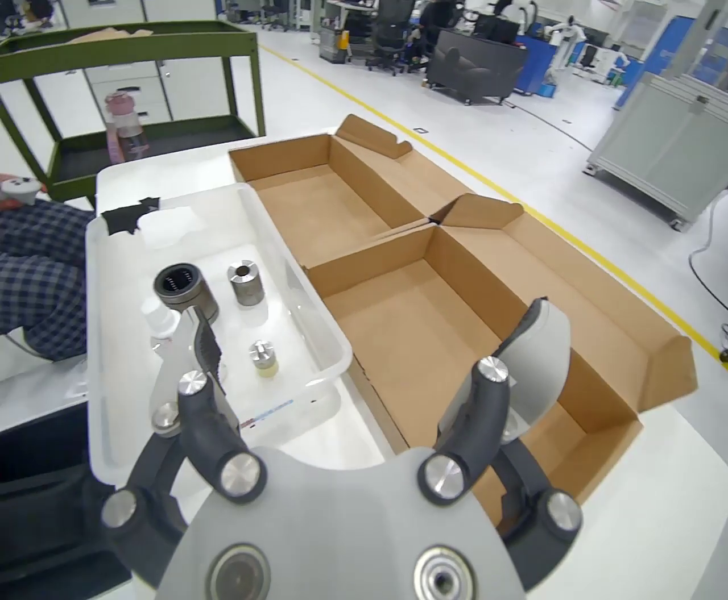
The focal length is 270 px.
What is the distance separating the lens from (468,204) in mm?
411

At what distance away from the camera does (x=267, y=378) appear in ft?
1.027

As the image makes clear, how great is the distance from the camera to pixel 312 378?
225mm

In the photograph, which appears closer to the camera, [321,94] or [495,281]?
[495,281]

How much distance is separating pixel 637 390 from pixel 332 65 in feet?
16.374

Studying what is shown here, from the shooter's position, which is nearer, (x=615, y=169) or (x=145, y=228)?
(x=145, y=228)

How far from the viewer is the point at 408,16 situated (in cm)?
345.2

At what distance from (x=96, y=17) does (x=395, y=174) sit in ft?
6.328

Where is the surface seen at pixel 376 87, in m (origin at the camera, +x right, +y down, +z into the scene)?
(0.293, -2.549, 3.313)

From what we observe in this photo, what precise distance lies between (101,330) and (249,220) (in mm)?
238

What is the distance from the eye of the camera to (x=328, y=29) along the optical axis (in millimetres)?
3991

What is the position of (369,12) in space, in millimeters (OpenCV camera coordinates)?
(263, -4140, 3767)

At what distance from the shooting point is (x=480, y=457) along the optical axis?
65 millimetres

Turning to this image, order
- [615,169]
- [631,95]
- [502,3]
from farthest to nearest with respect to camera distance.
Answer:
[502,3] → [615,169] → [631,95]

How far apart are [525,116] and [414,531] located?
4800mm

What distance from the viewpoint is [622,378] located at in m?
0.324

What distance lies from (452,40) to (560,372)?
14.705 feet

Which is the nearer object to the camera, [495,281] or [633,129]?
[495,281]

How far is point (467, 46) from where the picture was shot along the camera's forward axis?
300.1 centimetres

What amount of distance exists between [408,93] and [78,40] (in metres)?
3.565

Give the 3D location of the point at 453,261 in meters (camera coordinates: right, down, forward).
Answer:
(0.147, -0.043, 0.398)

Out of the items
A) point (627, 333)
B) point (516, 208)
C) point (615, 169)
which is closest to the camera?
point (627, 333)

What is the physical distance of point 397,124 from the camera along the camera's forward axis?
2.543 m
